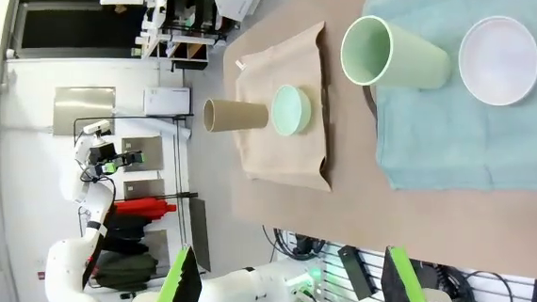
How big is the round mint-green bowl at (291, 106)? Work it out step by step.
Real size ≈ 10.9 cm
Edge pixels: (291, 86), (291, 135)
Size in pixels = 135 - 86 = 49 px
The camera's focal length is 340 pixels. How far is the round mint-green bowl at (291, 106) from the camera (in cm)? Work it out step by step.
Depth = focal length * real size / size in pixels = 340 * 10.9 / 49 = 75.6 cm
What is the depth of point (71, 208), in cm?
351.6
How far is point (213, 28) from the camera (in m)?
3.01
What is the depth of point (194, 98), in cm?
404.1
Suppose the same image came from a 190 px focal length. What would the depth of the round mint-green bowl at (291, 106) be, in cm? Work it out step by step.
Depth = focal length * real size / size in pixels = 190 * 10.9 / 49 = 42.3 cm
